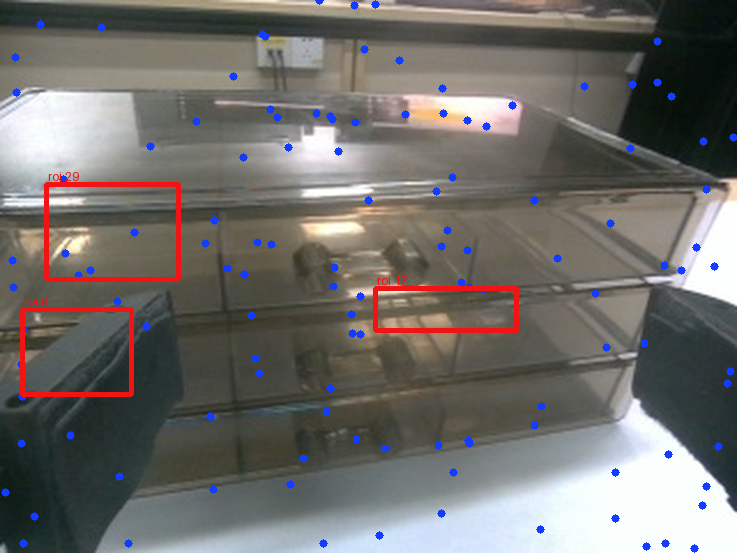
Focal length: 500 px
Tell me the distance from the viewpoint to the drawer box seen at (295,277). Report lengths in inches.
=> 5.3
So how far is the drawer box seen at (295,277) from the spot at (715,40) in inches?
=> 57.2
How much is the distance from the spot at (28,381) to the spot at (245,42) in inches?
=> 52.1
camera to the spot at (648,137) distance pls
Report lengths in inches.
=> 53.5
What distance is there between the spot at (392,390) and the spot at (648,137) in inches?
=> 57.8
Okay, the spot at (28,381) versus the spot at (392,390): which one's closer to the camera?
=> spot at (28,381)
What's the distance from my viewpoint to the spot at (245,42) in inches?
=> 48.0
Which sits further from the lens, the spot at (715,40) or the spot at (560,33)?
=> spot at (560,33)
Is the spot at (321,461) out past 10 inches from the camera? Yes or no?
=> no
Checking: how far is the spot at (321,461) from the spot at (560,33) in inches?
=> 59.7
